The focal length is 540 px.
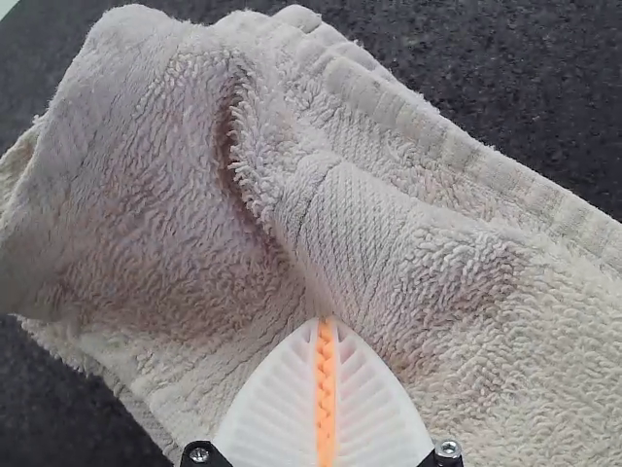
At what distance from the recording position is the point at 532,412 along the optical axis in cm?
10.7

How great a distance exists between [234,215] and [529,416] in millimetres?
83

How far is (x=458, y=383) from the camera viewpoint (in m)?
0.113

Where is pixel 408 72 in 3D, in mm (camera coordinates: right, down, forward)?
(26, -50, 148)

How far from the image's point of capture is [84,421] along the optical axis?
0.463ft

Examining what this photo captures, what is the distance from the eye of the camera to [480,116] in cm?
13.5

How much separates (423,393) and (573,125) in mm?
80

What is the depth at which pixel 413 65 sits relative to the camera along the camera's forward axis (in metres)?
0.148

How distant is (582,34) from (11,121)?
0.254 meters

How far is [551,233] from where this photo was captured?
11.6 cm

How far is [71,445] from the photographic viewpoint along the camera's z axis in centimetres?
14.0

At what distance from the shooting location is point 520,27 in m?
0.142

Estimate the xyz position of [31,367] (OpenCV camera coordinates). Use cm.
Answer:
(-10.0, 4.3, 15.7)

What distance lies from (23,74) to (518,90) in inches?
9.66

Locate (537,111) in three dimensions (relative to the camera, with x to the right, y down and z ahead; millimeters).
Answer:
(60, -36, 130)

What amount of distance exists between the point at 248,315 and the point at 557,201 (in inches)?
3.13

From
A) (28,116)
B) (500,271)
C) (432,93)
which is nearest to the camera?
(500,271)

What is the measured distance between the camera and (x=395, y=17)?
0.158m

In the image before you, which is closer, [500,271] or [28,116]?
[500,271]

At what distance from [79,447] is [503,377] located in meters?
0.123

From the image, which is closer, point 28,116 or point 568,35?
point 568,35

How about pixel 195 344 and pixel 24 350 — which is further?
pixel 24 350

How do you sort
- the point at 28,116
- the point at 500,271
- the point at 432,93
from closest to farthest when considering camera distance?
1. the point at 500,271
2. the point at 432,93
3. the point at 28,116
